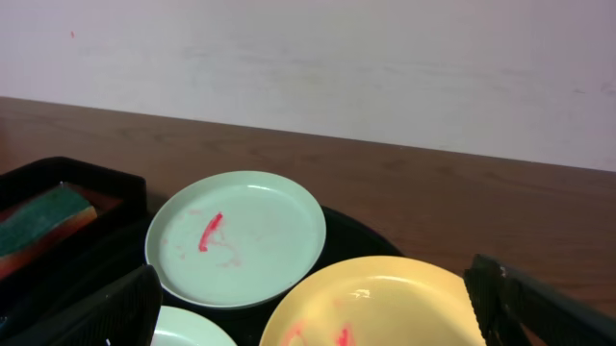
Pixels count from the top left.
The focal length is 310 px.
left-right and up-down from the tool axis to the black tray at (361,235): 2.4 inches right, then 5.3 inches down.
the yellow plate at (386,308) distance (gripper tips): 8.5 inches.
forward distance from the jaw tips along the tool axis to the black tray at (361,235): 8.3 inches.
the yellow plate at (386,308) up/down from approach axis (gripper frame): 6.1 inches down.
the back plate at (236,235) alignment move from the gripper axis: 3.1 inches left, then 5.4 inches down.
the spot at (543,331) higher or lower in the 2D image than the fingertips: Lower.
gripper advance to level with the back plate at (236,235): 8.3 inches.
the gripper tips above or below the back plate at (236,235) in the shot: Below.
